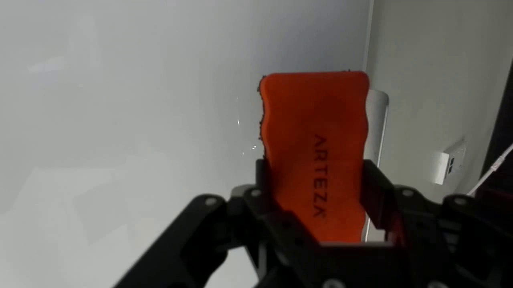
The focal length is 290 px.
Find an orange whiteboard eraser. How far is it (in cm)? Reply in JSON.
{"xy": [316, 156], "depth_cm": 15.5}
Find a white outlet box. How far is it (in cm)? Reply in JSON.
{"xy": [448, 164], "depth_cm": 60.6}
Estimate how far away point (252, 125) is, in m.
0.22
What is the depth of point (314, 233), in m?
0.16
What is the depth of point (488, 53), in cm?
64.7
